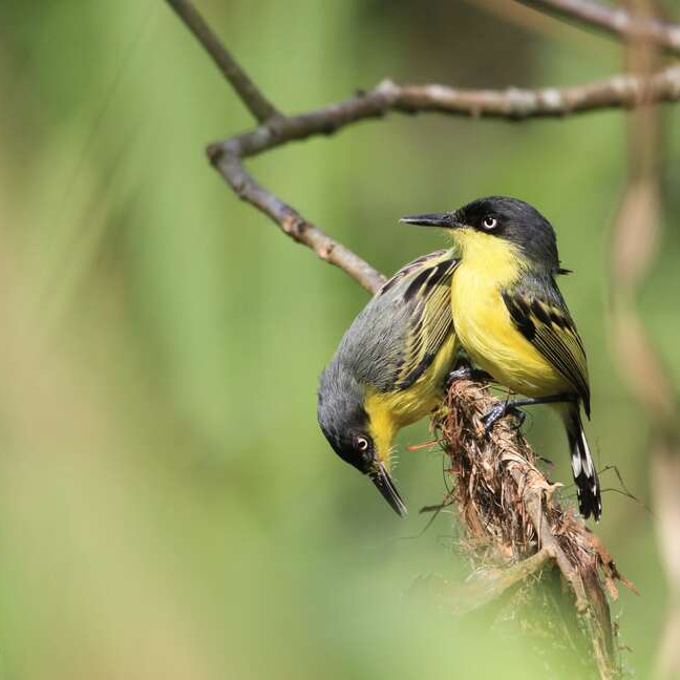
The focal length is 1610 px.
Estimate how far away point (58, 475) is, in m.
0.195
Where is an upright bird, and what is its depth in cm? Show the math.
Position in the image: (521, 319)
Edge pixels: (475, 203), (597, 515)
Size in pixels = sqrt((597 - 475)**2 + (515 - 203)**2) = 335 px
Real size ~ 9.4 cm
Depth = focal length * real size / size in pixels = 1610 * 9.4 / 335 = 45.2 cm
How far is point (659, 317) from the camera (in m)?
0.534
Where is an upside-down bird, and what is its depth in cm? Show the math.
Position in the image: (391, 368)
Edge pixels: (353, 465), (439, 251)
Size in pixels = sqrt((439 - 353)**2 + (465 - 251)**2) = 231 px
Real size ~ 6.6 cm
Depth = focal length * real size / size in pixels = 1610 * 6.6 / 231 = 46.0 cm
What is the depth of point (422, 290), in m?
0.462
